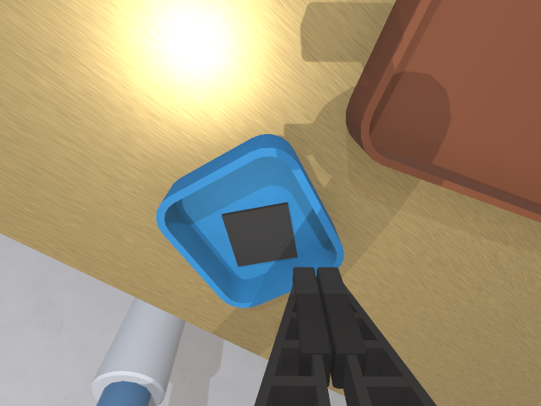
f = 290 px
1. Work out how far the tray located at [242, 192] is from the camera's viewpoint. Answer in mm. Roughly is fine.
About 253 millimeters.
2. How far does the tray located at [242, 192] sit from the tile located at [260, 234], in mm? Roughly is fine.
About 44 millimeters.
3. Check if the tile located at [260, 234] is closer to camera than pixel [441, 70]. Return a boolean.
False
